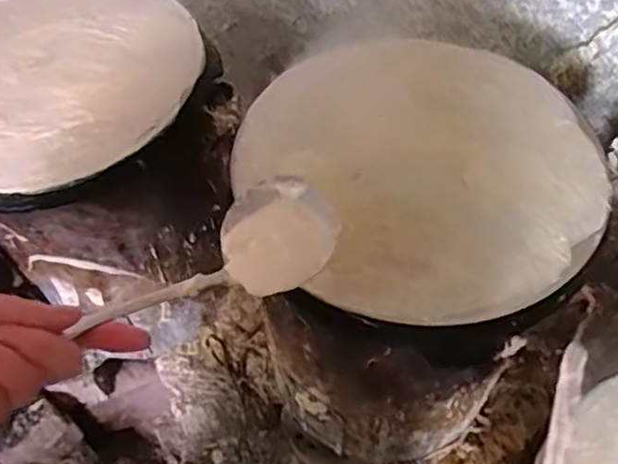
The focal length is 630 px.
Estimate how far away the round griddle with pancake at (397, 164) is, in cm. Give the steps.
Edges: (232, 183), (610, 183)
Physical size ≈ 39.0 cm
Size in the image = 610 − 232 = 378 px
Depth = focal length × physical size / size in the image = 630 × 39.0 / 378 = 65.0 cm
